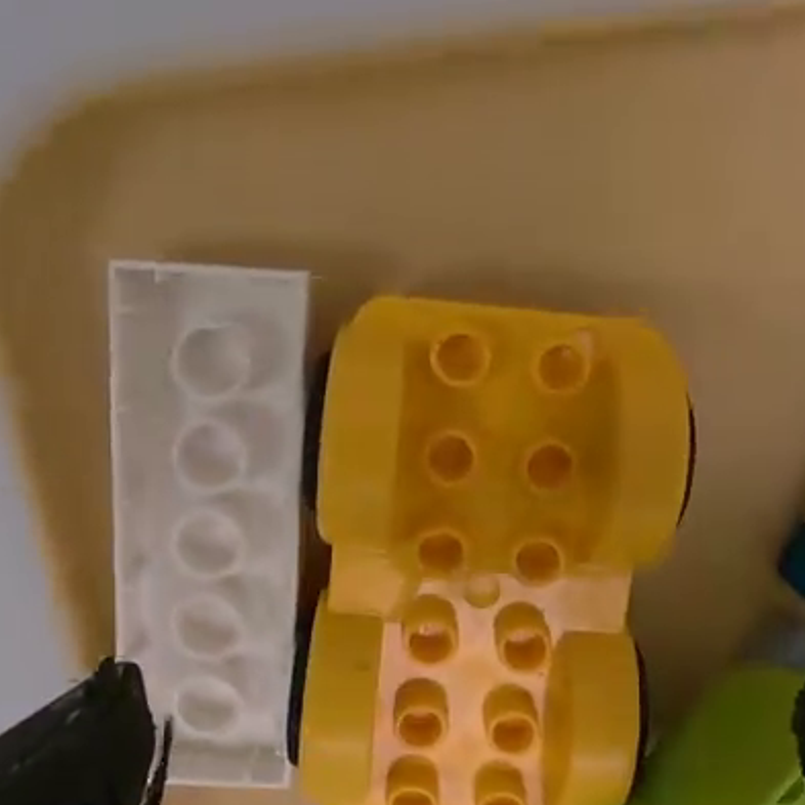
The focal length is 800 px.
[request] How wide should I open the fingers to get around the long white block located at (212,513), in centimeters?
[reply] 3.3 centimeters.
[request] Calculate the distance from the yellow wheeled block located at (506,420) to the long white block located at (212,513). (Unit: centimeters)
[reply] 5.4 centimeters.
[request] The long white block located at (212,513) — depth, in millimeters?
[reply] 138 millimeters.
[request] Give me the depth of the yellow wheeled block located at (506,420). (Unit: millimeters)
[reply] 128 millimeters.
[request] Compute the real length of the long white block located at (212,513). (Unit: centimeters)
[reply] 9.5 centimeters.
